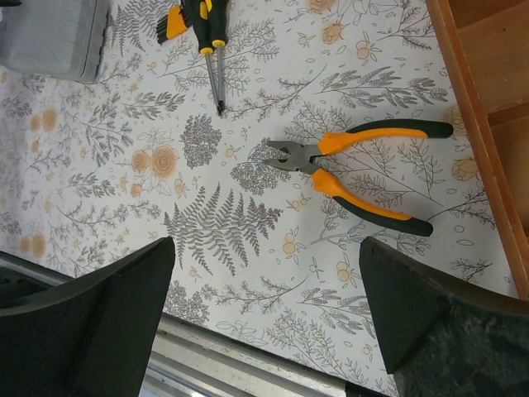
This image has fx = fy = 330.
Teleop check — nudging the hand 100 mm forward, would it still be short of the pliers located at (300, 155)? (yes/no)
yes
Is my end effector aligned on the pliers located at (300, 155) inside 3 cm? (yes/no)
no
